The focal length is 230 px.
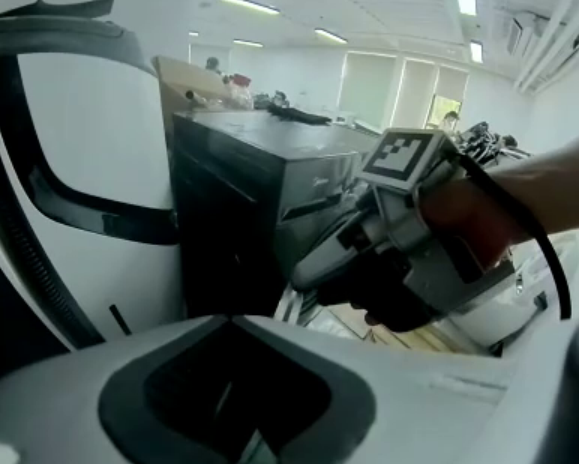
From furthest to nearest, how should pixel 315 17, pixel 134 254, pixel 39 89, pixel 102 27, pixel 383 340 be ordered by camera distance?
pixel 315 17 → pixel 383 340 → pixel 134 254 → pixel 102 27 → pixel 39 89

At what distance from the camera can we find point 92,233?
0.252 meters

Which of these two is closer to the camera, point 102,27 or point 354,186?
point 102,27

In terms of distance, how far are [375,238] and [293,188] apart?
0.810ft

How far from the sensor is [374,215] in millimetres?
203

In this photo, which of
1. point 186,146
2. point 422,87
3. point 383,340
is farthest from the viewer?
point 422,87

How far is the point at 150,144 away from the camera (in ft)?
1.048

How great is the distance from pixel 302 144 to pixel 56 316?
0.571 metres

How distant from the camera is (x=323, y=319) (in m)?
1.188

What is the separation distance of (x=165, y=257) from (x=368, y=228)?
421 millimetres

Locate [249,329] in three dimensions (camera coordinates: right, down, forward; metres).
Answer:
(-0.016, 0.043, 0.096)

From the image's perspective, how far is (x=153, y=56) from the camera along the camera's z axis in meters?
1.030

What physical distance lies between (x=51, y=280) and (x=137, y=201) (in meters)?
0.190

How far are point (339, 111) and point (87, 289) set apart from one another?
611.5cm

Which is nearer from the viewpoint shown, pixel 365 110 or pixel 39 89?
pixel 39 89

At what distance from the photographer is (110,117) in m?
0.218

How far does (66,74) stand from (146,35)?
56.96 inches

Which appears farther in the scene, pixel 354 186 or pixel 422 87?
pixel 422 87

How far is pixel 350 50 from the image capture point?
4638 millimetres

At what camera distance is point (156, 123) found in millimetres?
326

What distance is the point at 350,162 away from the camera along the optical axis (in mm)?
513

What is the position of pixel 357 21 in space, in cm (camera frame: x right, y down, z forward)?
(160.0, -392.9, 339.7)

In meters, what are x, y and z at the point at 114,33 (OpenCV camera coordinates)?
(-0.234, -0.289, 0.185)
